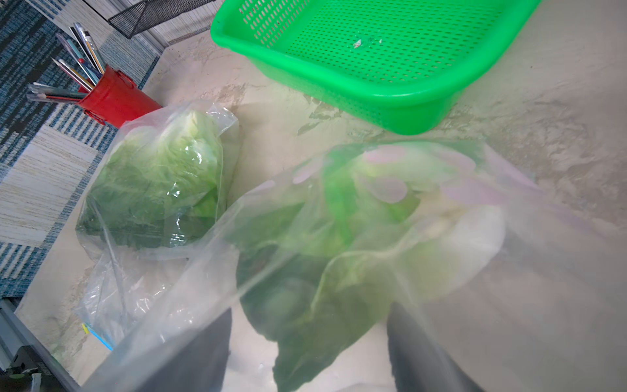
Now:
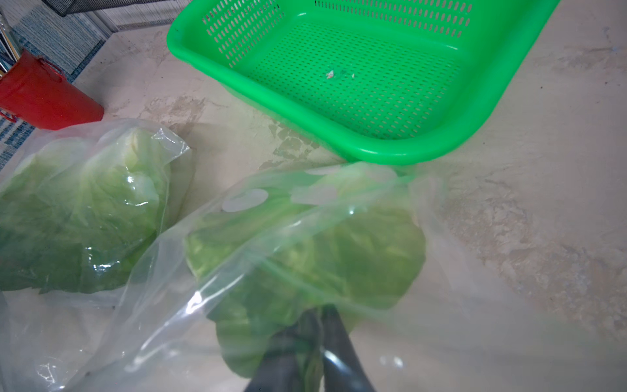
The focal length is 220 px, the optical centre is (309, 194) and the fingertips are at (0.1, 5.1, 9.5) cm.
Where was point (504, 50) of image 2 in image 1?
out of view
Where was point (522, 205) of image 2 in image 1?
[582, 120]
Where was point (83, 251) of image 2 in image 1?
[165, 199]
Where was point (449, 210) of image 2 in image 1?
[493, 138]
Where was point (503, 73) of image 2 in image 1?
out of view
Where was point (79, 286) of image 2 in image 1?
[164, 227]
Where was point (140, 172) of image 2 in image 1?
[201, 139]
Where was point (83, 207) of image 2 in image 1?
[162, 167]
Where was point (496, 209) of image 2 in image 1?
[549, 129]
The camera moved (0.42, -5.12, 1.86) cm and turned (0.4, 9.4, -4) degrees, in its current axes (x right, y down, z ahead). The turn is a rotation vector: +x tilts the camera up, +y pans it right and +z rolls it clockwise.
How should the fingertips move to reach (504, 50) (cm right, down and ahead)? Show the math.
Same point in image 1: out of view, so can't triangulate
Depth ≈ 16.7 cm
Right of the camera ≈ 14.8 cm
Down from the camera ≈ -10.2 cm
From the fingertips = (right, down, depth) − fingertips = (14.8, -10.2, 16.7) − (0.1, 5.1, 9.5) = (14.7, -15.3, 7.2) cm
Between the fingers? no
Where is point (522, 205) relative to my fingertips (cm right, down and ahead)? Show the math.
Same point in image 1: (582, 120)
Lens distortion: small, but non-square pixels can throw off triangulation
Depth ≈ 20.2 cm
Right of the camera = (x − centre x) × depth / focal length = (522 − 309) × 20.2 / 220 = 19.6 cm
Down from the camera = (y − centre y) × depth / focal length = (205 − 194) × 20.2 / 220 = 1.0 cm
From the fingertips = (right, down, depth) − fingertips = (19.6, 1.0, 20.2) − (0.1, 5.1, 9.5) = (19.5, -4.1, 10.7) cm
Between the fingers? no
